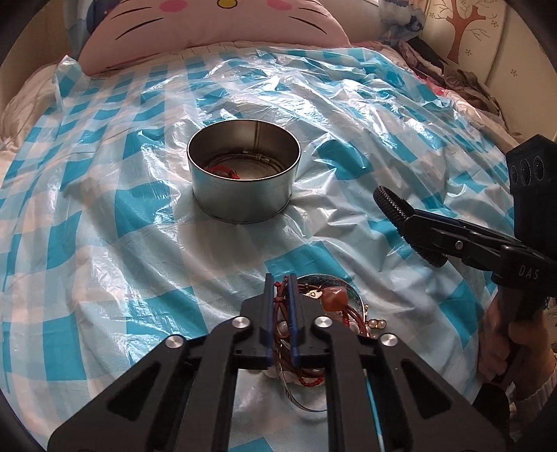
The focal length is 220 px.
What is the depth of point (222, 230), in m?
0.172
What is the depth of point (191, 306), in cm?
13.0
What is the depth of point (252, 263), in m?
0.156
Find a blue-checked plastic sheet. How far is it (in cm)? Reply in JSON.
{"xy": [113, 261], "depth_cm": 13.3}
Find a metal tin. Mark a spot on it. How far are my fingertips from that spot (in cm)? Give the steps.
Where the fingertips would meet: at (276, 282), depth ≈ 13.1 cm
Metal tin: at (261, 153), depth ≈ 22.4 cm
Ahead = object depth − fingertip depth = 22.4 − 13.1 = 9.3 cm
Right of the fingertips ≈ -1.6 cm
Down from the fingertips ≈ -11.5 cm
Distance = √(ahead² + right² + down²) = √(9.3² + (-1.6)² + (-11.5)²) = 14.9 cm
